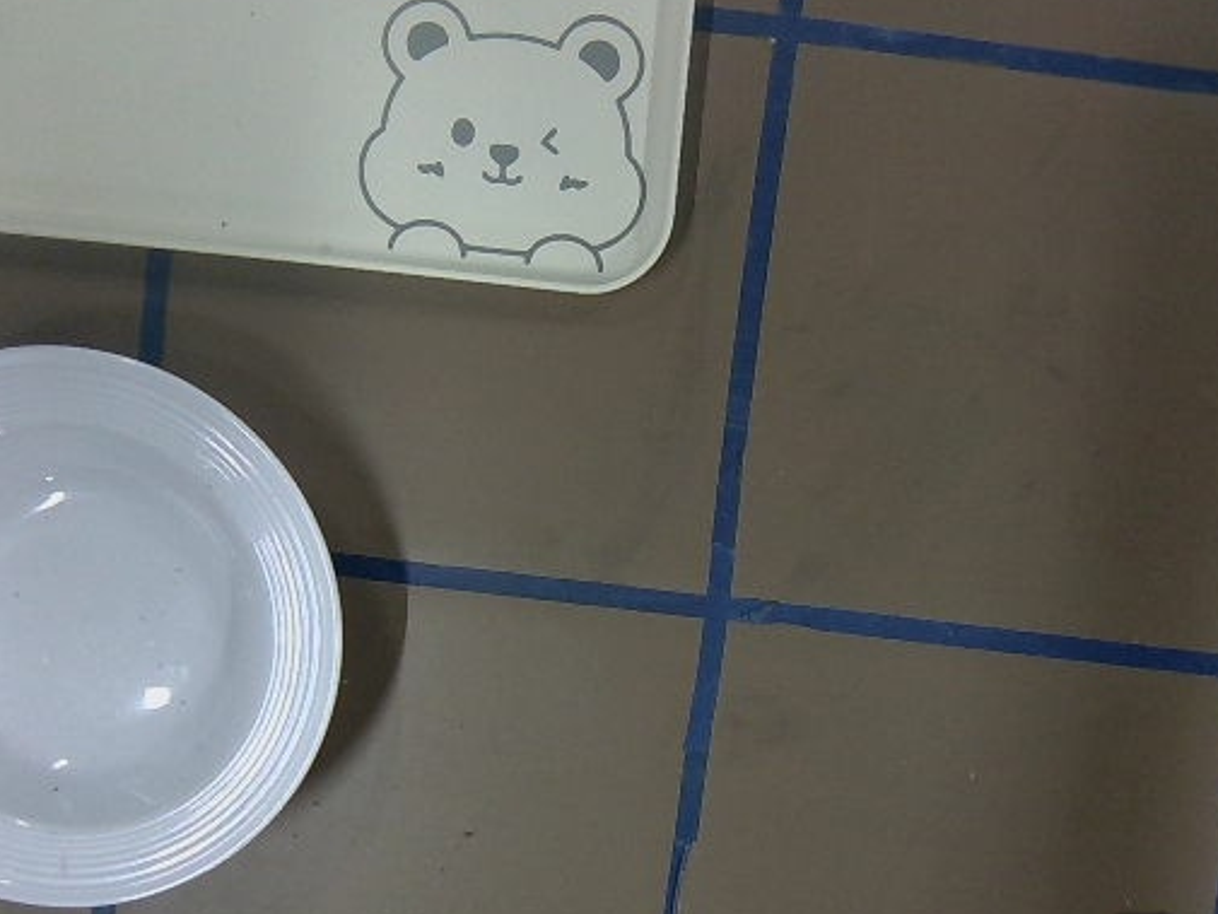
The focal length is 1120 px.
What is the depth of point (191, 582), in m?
0.464
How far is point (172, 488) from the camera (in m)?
0.449
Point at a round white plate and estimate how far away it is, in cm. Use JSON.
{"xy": [126, 628], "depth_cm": 46.6}
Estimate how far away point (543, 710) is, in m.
0.477
